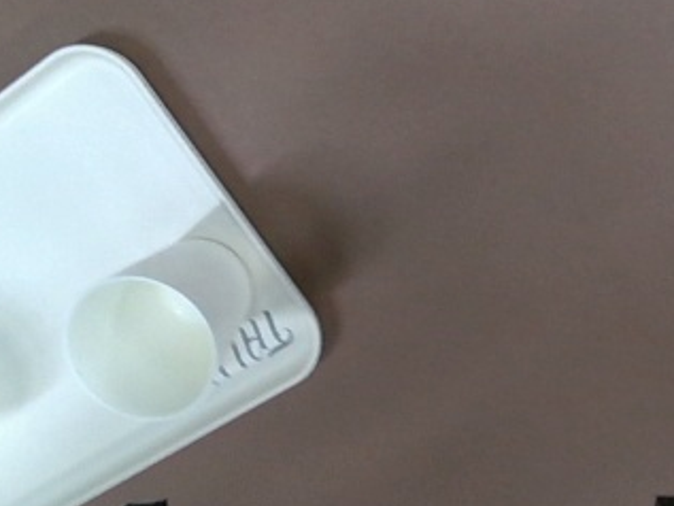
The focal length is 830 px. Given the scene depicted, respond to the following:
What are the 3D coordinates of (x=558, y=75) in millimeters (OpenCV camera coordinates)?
(111, -89, 399)

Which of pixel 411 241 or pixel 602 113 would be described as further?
pixel 411 241

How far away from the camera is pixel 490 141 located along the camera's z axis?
1.376 feet

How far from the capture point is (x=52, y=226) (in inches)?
19.26

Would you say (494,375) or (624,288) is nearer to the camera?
(624,288)

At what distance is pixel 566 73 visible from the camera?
0.398m

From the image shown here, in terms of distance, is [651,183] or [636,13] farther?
[651,183]

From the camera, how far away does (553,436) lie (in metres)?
0.472

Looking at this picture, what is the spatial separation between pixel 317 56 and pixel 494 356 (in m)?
0.191

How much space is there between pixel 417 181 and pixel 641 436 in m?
0.197

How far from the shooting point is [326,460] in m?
0.513

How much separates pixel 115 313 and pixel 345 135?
0.150m

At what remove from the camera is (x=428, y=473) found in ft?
1.640

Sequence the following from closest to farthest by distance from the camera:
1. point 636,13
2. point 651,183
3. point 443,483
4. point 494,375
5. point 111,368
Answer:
point 636,13 < point 651,183 < point 111,368 < point 494,375 < point 443,483

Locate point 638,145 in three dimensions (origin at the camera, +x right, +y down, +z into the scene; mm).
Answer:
(154, -55, 402)

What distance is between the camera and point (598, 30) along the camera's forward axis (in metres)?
0.387

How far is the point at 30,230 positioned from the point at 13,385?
0.104 m

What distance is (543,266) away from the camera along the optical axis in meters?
0.437

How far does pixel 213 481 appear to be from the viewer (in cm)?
53.6

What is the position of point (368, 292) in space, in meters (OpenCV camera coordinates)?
(0.019, 0.022, 0.466)

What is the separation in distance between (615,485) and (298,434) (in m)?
0.192

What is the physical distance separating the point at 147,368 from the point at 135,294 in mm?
41

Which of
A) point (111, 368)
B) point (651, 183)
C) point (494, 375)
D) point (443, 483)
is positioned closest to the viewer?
point (651, 183)
